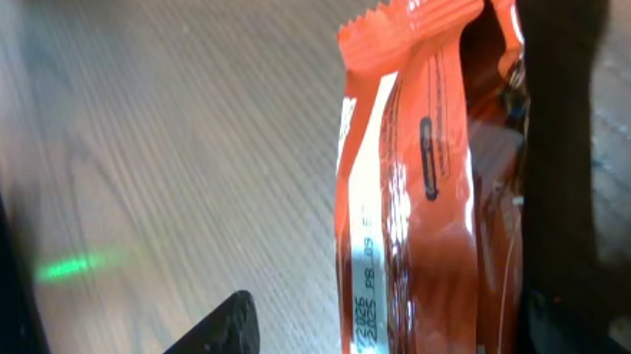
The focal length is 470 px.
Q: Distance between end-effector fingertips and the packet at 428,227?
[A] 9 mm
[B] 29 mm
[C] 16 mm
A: [B]
